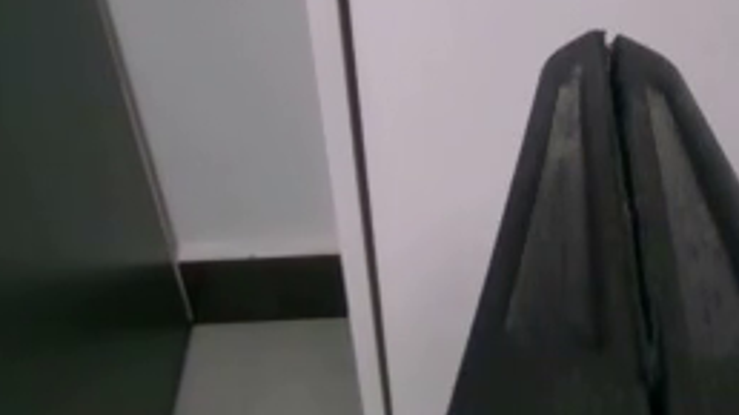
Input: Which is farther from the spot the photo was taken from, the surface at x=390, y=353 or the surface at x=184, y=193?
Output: the surface at x=184, y=193
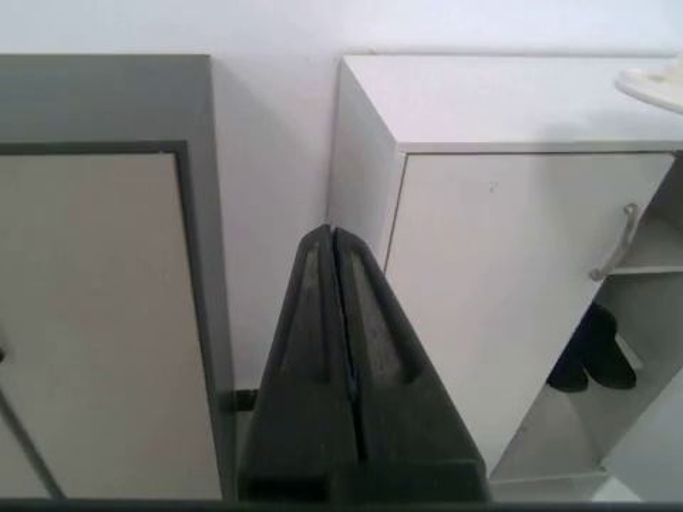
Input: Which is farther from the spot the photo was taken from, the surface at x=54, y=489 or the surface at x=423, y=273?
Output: the surface at x=54, y=489
